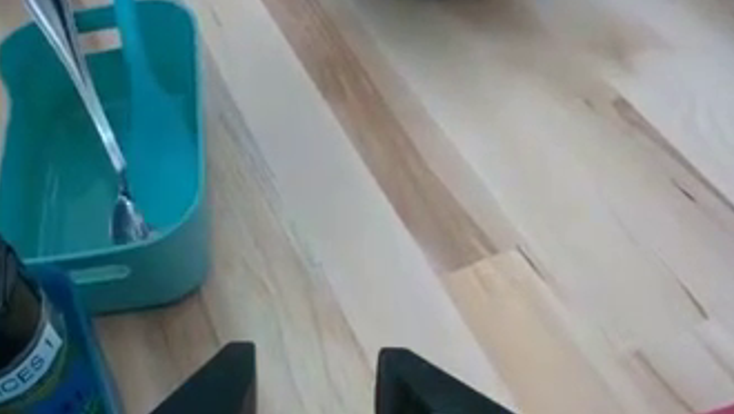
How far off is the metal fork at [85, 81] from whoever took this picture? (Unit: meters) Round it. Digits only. 0.35
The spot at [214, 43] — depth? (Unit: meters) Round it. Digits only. 0.43
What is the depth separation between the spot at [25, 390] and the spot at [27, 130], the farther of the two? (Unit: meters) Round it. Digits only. 0.14
